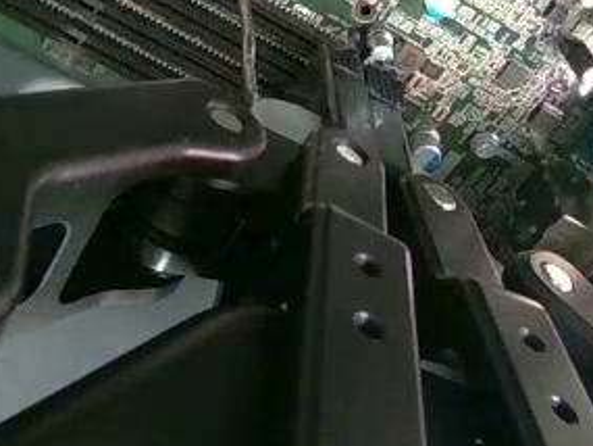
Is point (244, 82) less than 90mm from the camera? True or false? false
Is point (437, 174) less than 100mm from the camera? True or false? false
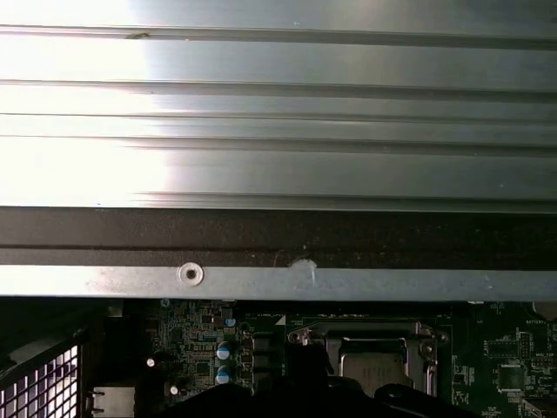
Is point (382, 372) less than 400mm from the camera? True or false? true
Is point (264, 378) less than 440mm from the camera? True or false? true
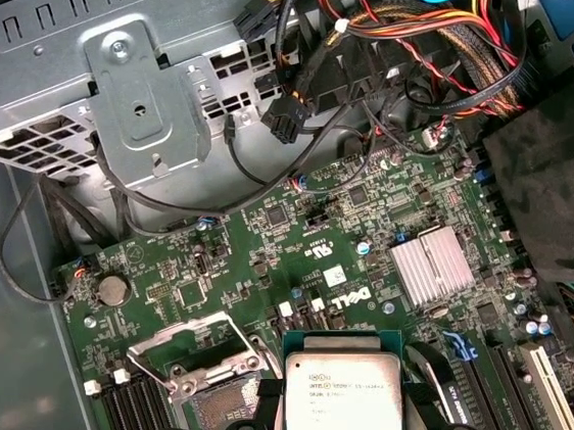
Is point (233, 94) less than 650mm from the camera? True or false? true
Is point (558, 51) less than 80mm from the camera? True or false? false
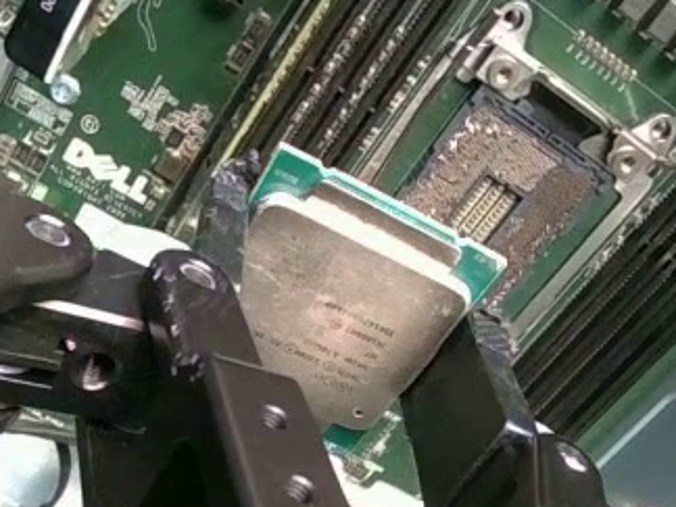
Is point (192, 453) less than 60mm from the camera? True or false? false
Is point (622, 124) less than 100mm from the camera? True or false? false
